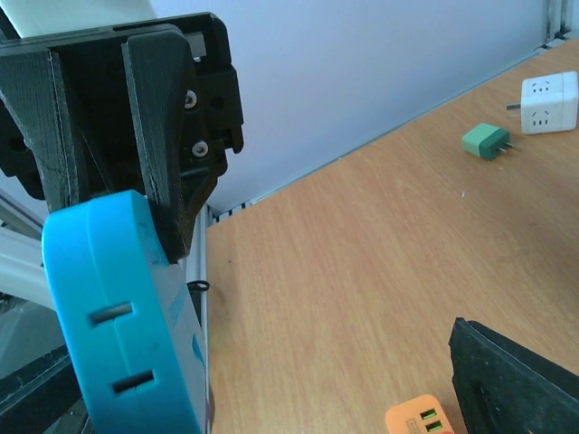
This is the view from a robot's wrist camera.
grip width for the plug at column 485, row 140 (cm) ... 5.2
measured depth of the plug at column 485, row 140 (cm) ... 47.0
